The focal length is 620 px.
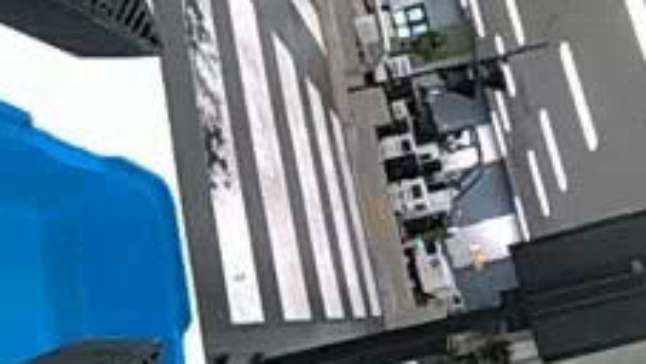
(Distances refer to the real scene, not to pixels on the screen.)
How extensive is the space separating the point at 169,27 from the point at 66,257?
2.566 m

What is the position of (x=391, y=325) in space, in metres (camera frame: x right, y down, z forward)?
(0.779, 1.622, 6.904)

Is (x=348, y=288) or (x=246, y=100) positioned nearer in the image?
(x=246, y=100)

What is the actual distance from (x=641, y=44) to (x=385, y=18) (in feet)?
11.919

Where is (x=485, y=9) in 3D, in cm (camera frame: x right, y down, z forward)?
(189.9, -201.1, 710.3)

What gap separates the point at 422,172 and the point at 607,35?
3148 mm

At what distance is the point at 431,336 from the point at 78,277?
128.0 cm

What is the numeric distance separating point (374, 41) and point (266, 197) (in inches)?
172.30

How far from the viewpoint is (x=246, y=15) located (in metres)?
4.182

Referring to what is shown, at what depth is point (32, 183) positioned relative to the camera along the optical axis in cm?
41.9

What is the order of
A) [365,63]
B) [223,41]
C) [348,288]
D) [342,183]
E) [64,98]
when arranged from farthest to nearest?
[365,63], [342,183], [348,288], [223,41], [64,98]

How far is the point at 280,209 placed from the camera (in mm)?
3831

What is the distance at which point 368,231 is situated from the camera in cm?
729.9

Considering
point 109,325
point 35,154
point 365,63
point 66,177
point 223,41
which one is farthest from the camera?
point 365,63

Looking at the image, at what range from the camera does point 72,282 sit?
1.545ft

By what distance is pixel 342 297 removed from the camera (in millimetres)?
4812

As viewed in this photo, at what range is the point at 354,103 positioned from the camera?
7354mm

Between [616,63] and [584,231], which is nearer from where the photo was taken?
[584,231]

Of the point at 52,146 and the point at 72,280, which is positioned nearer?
the point at 52,146

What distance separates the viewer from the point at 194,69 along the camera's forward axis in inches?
119.70

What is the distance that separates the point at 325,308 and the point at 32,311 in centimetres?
388.2

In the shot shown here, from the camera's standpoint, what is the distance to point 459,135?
7.867 meters

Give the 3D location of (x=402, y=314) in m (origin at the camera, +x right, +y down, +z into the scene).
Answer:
(0.935, 1.540, 7.111)
